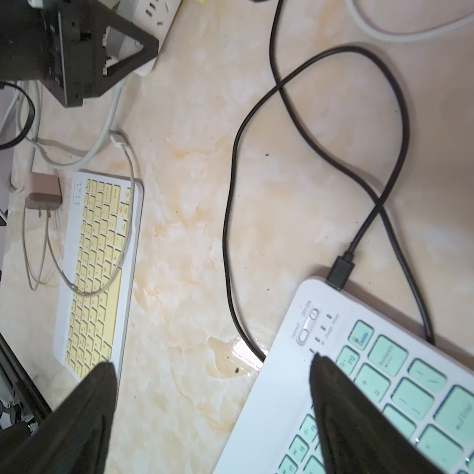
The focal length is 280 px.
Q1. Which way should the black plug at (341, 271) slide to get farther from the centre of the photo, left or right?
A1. right

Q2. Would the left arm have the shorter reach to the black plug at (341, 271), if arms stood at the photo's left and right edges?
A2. no

